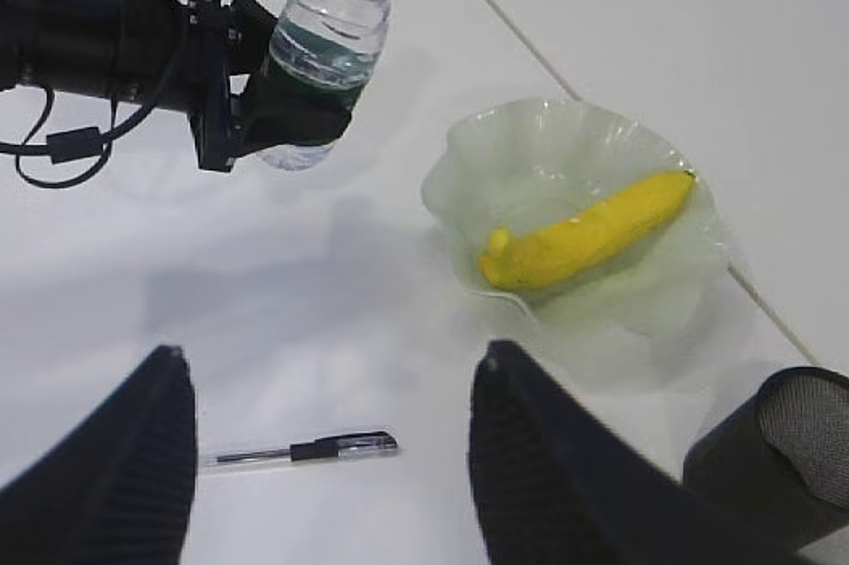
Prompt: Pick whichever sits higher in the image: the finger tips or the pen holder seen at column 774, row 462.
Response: In the image, the finger tips appear higher than the pen holder seen at column 774, row 462.

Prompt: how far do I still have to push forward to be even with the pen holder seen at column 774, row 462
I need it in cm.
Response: That'd be 22.0 cm.

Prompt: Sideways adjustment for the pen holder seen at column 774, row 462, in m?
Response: 0.239 m to the right, roughly.

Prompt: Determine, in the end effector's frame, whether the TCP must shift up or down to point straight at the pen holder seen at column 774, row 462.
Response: You'd move down.

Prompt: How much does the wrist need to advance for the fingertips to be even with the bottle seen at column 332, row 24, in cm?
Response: Approximately 32.5 cm.

